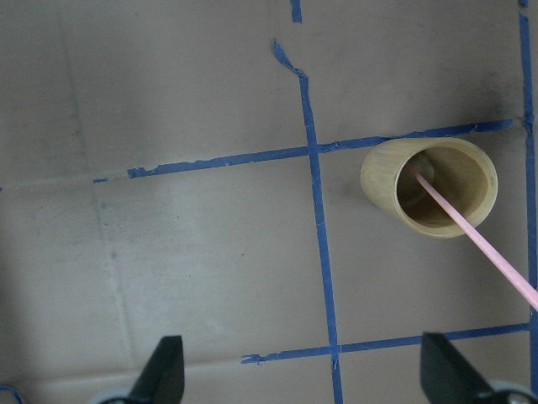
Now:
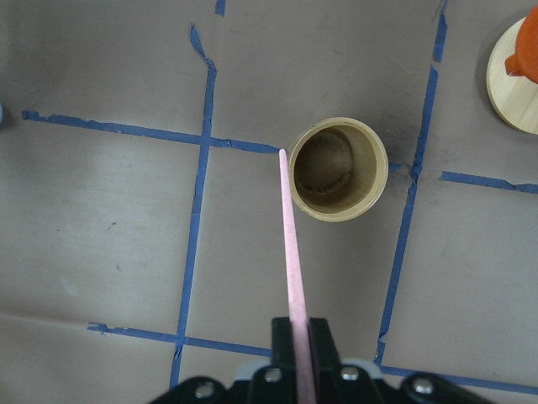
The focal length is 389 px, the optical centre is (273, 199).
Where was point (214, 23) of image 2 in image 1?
[295, 32]
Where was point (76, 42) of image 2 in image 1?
[164, 89]
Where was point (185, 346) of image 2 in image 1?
[340, 354]
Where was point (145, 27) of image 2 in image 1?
[227, 55]
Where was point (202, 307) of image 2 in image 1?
[348, 312]
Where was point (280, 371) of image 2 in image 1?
on the gripper
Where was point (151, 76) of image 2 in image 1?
[245, 101]
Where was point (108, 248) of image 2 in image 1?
[243, 280]
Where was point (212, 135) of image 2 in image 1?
[318, 142]
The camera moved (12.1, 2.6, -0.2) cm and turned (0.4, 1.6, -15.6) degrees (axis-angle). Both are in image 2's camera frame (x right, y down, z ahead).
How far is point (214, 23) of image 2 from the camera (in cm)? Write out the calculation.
In image 1: (295, 32)
Lens distortion: small
With the camera's turn undone = (295, 32) rotated by (-0.4, -1.6, 15.6) degrees = (328, 46)
Shift in x = 328 - 214 = 114 px
Pixels from centre = 328 - 273 = 55 px
Depth = (focal length * move right - pixels from centre * move ahead) / shift = (389 * 12.1 - 55 * (-0.2)) / 114 = (4706.9 - (-11)) / 114 = 4717.9 / 114 = 41.4 cm
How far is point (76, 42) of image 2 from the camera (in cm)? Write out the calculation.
In image 1: (164, 89)
Lens distortion: small
With the camera's turn undone = (164, 89) rotated by (-0.4, -1.6, 15.6) degrees = (186, 64)
Shift in x = 186 - 76 = 110 px
Pixels from centre = 186 - 273 = -87 px
Depth = (focal length * move right - pixels from centre * move ahead) / shift = (389 * 12.1 - (-87) * (-0.2)) / 110 = (4706.9 - 17.4) / 110 = 4689.5 / 110 = 42.6 cm
